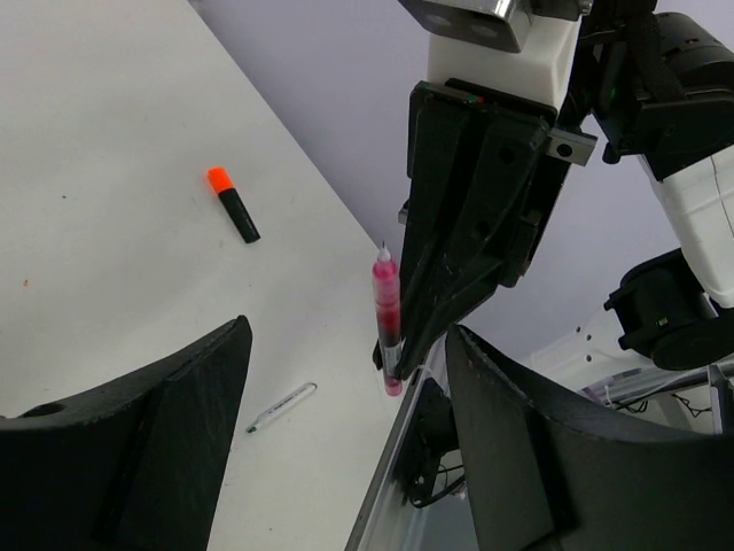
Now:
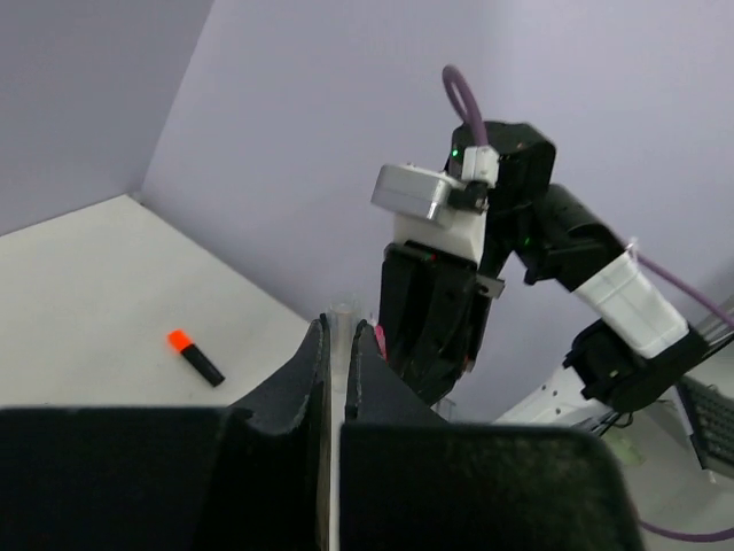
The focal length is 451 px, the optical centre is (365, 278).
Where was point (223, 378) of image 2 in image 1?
[258, 236]
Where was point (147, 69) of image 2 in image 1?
out of view
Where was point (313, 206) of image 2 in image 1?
[398, 79]
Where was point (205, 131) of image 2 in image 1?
out of view
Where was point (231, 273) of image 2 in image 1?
[282, 130]
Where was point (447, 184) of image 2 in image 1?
moved
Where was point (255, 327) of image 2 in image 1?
[297, 196]
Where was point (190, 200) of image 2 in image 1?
[257, 31]
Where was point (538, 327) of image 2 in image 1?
[591, 288]
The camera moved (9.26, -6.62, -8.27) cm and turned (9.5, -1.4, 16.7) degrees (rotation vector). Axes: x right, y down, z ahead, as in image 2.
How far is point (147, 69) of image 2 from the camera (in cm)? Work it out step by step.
Match in image 1: out of view, so can't triangulate
Depth ≈ 71.2 cm
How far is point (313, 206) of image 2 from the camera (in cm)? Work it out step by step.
Match in image 1: (398, 79)
Lens distortion: small
With the camera's turn undone = (398, 79) rotated by (-9.5, 1.4, -16.7) degrees = (362, 159)
Parallax in x = 362 - 313 = 49 px
Pixels from centre = 362 - 365 = -3 px
Depth = (focal length × move right - pixels from centre × move ahead) / parallax = (451 × 9.26 - (-3) × (-8.27)) / 49 = (4176.26 - 24.81) / 49 = 4151.45 / 49 = 84.7 cm
